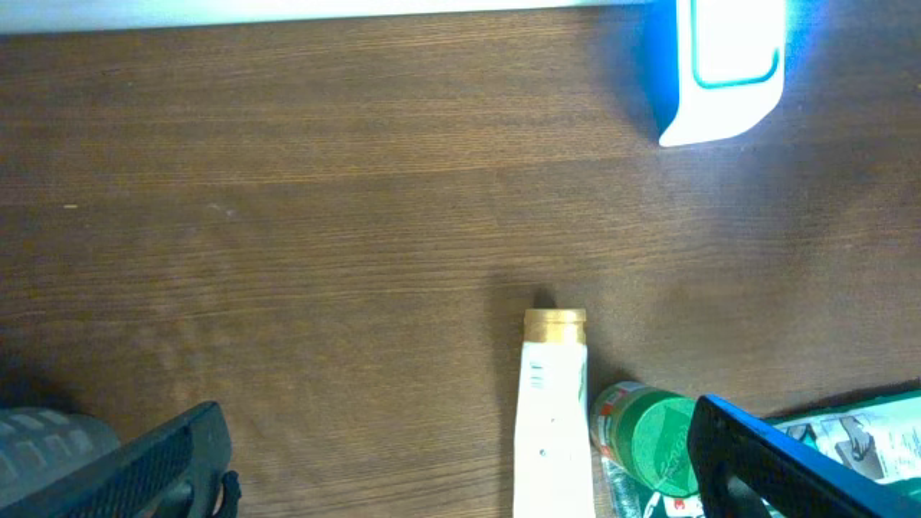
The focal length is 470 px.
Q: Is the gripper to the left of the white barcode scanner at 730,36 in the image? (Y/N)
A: Y.
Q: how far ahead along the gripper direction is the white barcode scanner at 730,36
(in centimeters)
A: 32.8
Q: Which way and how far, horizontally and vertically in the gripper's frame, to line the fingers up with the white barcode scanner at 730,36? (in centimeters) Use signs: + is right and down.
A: 20.7, -7.0
